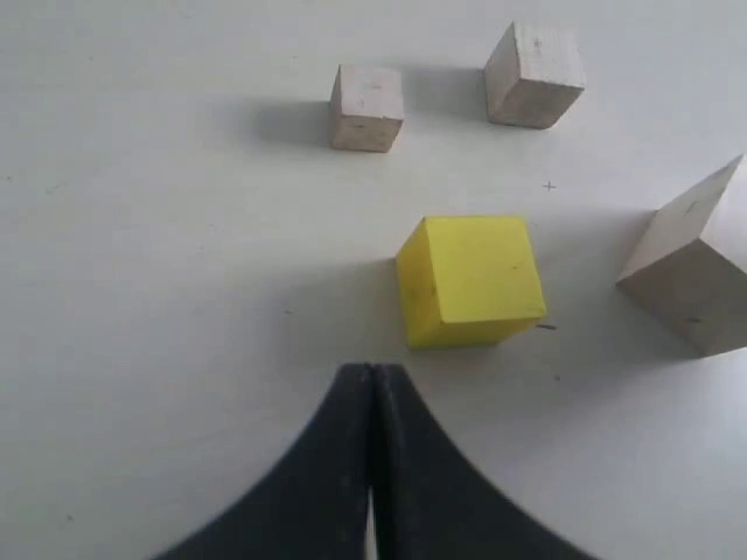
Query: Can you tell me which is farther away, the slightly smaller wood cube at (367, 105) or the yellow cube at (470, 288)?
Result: The slightly smaller wood cube
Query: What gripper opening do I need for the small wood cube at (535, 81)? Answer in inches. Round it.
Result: 3 in
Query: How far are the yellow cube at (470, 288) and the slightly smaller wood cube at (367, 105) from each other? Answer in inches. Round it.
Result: 5 in
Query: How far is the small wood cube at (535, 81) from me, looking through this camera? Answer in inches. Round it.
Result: 15 in
